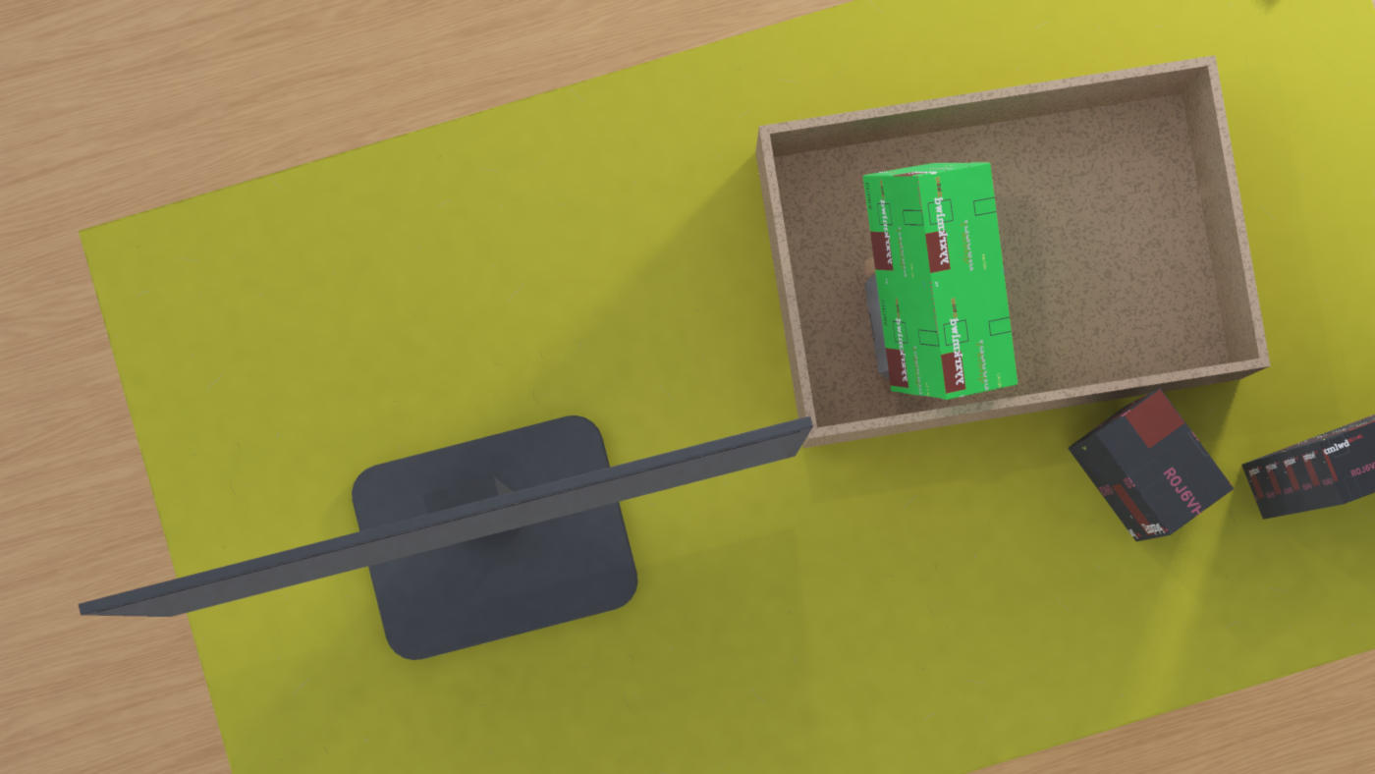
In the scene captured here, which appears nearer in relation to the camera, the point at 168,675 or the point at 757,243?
the point at 757,243

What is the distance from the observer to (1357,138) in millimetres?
2323

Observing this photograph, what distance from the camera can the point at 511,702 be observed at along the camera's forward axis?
7.483ft

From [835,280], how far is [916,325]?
6.54 inches

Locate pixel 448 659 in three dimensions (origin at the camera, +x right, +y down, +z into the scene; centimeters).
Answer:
(-20.3, 23.2, 228.4)

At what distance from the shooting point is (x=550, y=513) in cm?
205.7

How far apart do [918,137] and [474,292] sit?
0.406 m

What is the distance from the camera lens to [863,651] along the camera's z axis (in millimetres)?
2284

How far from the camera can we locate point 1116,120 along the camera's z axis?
232.2 centimetres

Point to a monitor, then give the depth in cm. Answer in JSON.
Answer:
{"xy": [487, 568], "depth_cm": 228.1}

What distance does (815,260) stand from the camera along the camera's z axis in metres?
2.311

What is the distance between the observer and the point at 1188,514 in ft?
6.988

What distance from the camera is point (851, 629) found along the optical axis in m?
2.286

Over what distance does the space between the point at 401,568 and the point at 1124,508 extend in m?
0.611

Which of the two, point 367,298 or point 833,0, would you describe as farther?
point 833,0

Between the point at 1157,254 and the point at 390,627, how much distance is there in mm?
730

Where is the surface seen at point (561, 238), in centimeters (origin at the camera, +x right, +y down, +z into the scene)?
(-10.9, -12.8, 231.6)

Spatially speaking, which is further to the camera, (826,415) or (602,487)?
(826,415)
